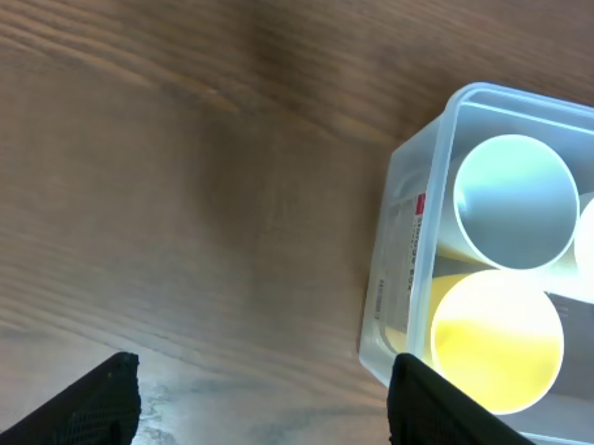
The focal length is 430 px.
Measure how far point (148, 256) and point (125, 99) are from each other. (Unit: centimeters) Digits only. 11.0
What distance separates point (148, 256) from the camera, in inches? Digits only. 11.1
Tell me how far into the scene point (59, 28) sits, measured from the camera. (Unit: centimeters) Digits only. 27.9
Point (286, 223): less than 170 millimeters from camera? No.
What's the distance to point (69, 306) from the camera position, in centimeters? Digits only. 26.6
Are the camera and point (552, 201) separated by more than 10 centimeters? Yes.
